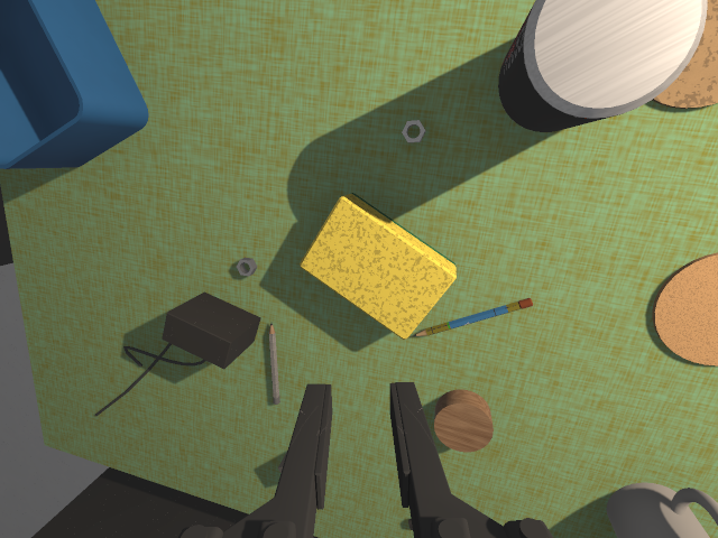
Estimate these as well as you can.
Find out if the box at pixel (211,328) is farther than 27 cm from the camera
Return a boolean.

True

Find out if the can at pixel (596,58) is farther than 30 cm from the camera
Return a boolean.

False

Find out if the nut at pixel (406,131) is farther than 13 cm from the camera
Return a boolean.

True

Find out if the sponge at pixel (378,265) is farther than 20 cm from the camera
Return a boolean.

True

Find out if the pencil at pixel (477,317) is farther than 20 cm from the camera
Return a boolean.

True

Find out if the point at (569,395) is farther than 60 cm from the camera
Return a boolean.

False

